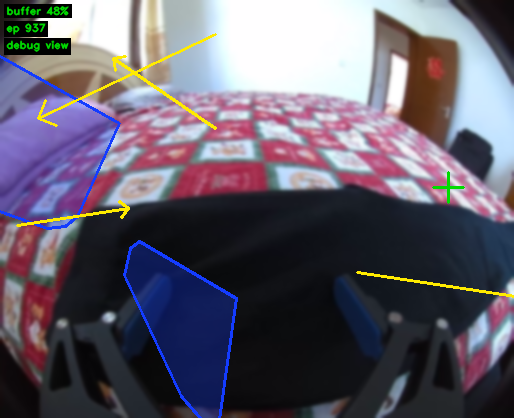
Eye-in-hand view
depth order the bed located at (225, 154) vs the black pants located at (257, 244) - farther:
the bed
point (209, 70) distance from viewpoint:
67.4 inches
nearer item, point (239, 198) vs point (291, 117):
point (239, 198)
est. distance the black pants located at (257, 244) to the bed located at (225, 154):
6.9 inches
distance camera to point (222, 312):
3.8 inches
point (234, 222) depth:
5.2 inches
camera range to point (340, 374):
2.8 inches
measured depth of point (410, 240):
5.1 inches
